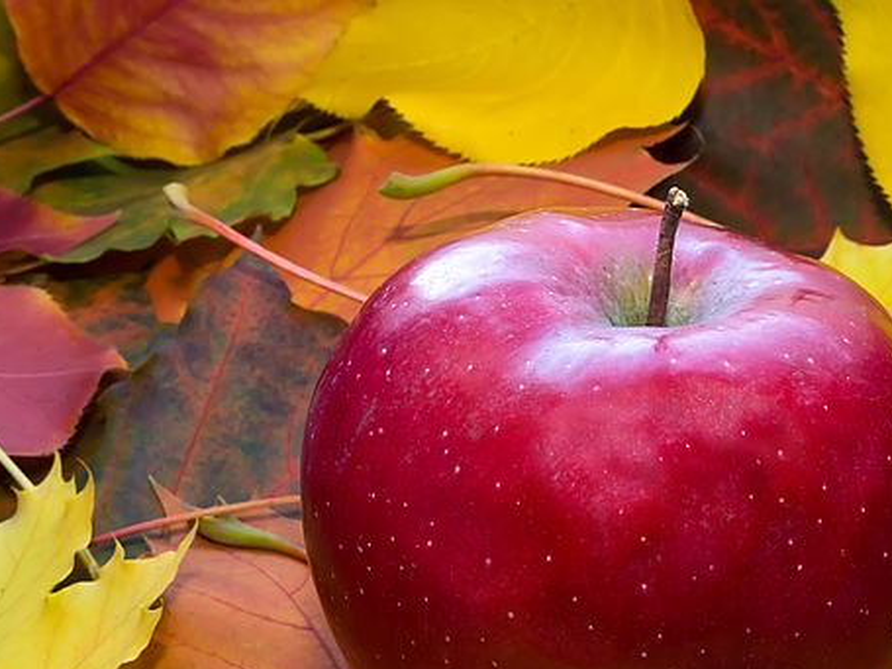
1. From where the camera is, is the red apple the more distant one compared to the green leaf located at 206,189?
No
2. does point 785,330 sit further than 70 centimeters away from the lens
No
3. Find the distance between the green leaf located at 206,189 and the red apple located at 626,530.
15.0 centimeters
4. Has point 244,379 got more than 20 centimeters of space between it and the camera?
Yes
